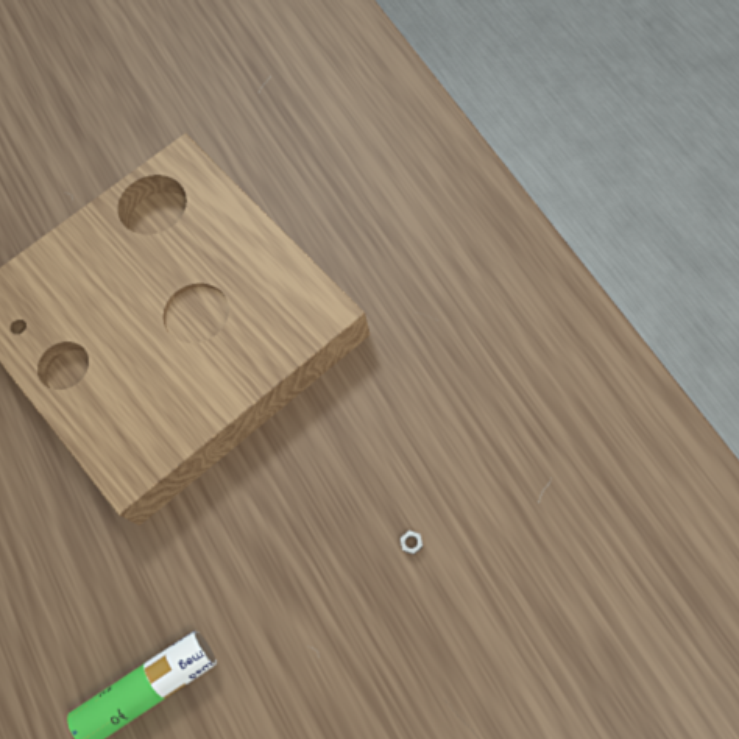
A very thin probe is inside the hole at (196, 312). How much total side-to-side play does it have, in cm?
3cm
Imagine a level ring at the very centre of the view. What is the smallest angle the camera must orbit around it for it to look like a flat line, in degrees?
66°
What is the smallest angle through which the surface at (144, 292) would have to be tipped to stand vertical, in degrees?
90°
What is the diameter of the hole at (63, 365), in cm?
3cm
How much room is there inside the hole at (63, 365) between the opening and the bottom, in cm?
1cm
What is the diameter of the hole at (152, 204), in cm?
4cm
